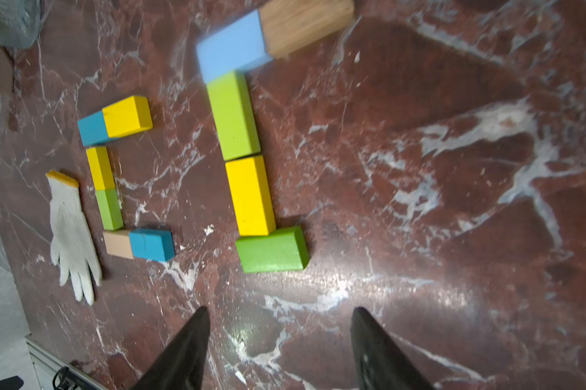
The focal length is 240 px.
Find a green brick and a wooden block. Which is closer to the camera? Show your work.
Green brick: pixel (276, 251), depth: about 19.0 cm
Wooden block: pixel (311, 11), depth: about 14.6 cm
Comparison: 14.6 < 19.0
Closer to the camera: wooden block
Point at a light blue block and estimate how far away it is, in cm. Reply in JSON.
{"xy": [232, 50], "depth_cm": 17.5}
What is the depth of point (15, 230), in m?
0.517
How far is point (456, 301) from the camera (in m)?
0.152
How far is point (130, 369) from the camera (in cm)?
38.5
